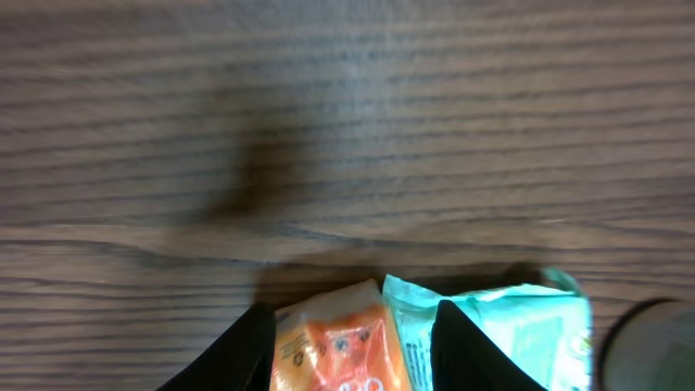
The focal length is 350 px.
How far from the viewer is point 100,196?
0.400 feet

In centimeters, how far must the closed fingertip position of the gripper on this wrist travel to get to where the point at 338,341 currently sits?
2.3

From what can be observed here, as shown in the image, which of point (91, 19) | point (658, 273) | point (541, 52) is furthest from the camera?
point (658, 273)

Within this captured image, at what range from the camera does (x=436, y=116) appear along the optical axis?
0.14 meters

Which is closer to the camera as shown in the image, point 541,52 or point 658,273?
point 541,52

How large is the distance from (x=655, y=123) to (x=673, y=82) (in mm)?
19

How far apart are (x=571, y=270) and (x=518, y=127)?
0.236ft

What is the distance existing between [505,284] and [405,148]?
0.250 ft

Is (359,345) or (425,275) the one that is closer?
(359,345)

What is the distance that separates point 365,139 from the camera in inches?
5.31

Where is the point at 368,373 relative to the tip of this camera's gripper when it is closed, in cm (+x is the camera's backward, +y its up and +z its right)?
(-2.0, -2.4, 0.7)

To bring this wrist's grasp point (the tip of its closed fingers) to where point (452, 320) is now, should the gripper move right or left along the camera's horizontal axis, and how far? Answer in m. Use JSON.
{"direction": "right", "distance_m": 0.025}

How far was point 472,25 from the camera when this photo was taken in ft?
0.44

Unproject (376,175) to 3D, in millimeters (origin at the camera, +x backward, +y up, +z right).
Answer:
(-138, 8, 11)

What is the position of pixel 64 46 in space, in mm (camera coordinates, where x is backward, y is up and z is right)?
(-114, 49, -92)

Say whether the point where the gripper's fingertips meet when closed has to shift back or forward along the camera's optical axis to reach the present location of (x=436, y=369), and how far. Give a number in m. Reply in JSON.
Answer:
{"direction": "back", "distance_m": 0.018}

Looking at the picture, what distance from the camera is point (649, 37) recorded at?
0.15 metres

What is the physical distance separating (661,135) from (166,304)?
0.22 m

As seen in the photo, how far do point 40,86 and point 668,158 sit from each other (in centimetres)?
25.2

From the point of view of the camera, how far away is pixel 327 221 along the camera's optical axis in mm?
137

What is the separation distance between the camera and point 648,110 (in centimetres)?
15.5

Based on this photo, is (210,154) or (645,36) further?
(645,36)

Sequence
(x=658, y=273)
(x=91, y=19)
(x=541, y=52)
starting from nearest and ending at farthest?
(x=91, y=19), (x=541, y=52), (x=658, y=273)

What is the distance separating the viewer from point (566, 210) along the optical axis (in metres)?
0.15

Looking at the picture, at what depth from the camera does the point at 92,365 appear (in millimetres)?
130

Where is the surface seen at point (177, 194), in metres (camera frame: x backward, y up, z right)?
(-0.126, 0.001, -0.062)

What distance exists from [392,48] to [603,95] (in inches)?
3.75
